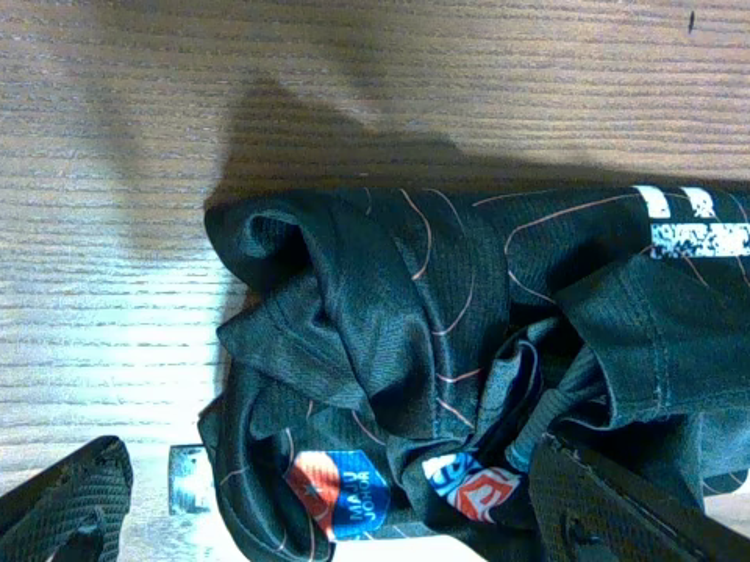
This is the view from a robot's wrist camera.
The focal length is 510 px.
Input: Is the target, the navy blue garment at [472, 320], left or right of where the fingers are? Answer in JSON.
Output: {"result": "right"}
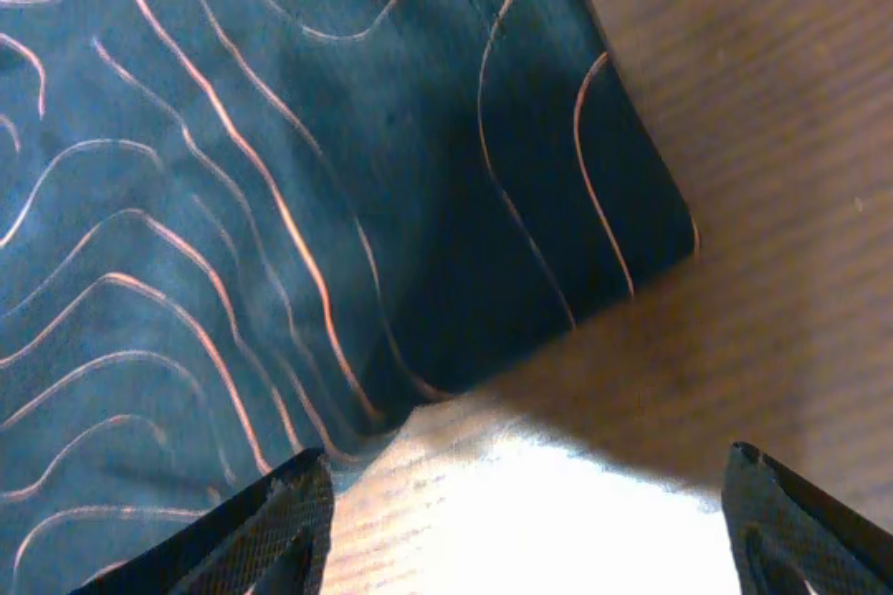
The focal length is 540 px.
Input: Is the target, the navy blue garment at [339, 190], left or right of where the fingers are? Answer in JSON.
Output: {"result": "left"}
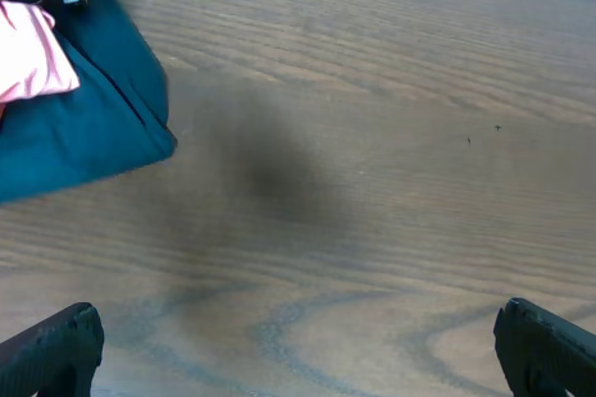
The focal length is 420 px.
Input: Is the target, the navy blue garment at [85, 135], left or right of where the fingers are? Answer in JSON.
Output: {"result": "left"}
